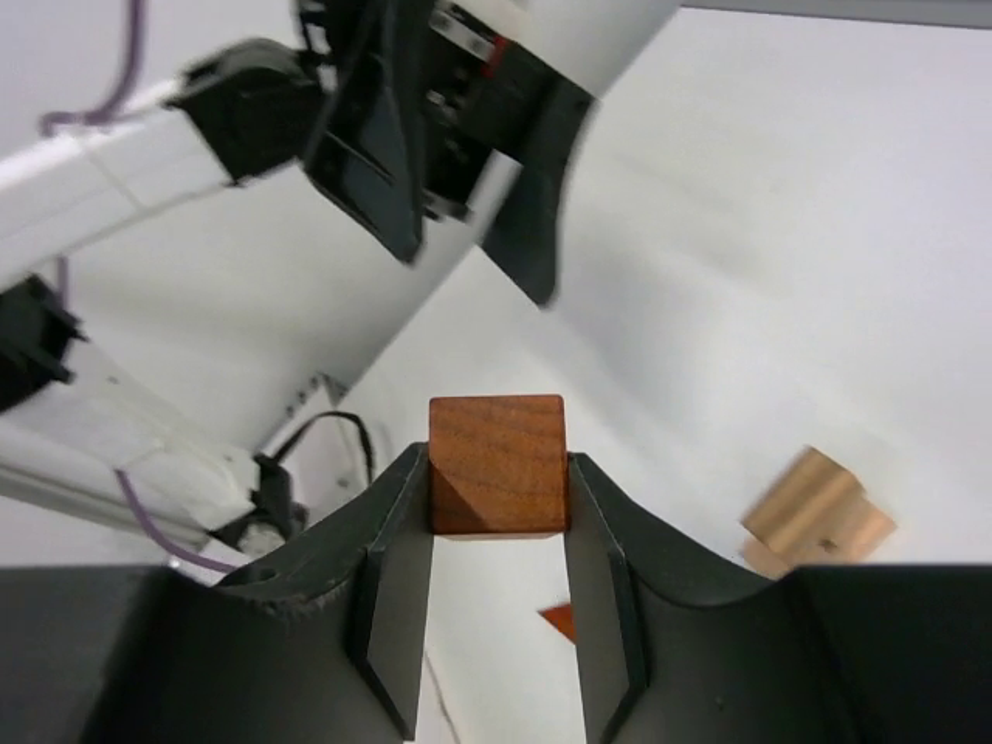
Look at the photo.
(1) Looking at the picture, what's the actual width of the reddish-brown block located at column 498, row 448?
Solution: 1.1 inches.
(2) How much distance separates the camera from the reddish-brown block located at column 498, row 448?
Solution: 5.1 inches.
